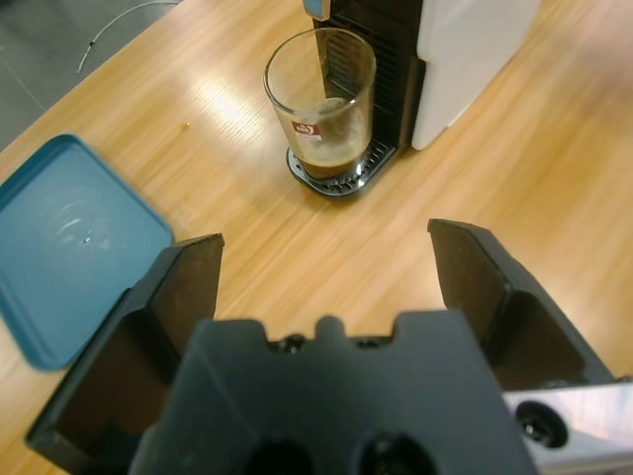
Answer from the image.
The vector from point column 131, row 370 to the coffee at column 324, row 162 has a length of 0.185m.
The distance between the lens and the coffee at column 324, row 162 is 0.220m.
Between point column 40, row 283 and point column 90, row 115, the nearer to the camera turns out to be point column 40, row 283.
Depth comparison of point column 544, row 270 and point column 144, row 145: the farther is point column 144, row 145.
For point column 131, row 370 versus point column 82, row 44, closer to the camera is point column 131, row 370.
